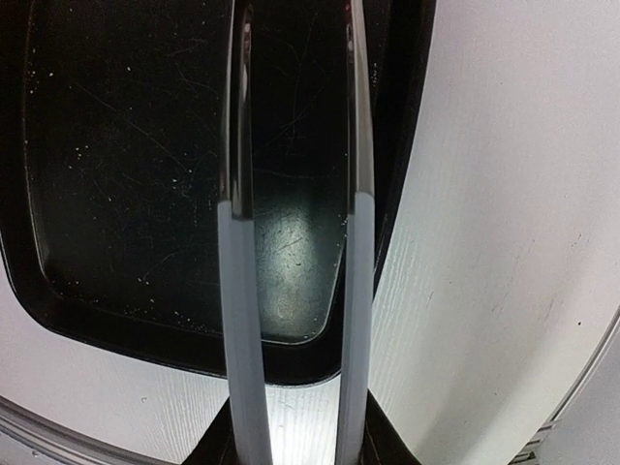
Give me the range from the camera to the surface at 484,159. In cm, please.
Approx. 15.6 cm

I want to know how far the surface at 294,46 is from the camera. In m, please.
Approx. 0.139 m

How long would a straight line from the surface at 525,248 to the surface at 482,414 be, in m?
Approx. 0.162 m

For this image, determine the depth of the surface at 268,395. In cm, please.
Approx. 22.5 cm

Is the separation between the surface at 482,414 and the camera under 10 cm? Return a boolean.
False

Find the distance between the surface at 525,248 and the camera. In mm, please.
Approx. 173 mm

